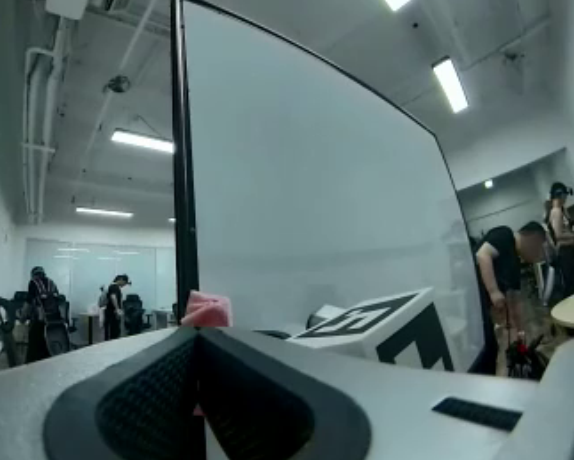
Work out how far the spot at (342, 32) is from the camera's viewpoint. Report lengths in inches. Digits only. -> 93.0
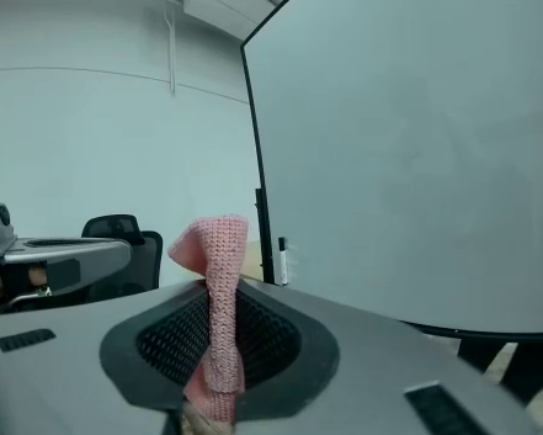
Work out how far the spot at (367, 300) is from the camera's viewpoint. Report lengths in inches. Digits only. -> 16.5
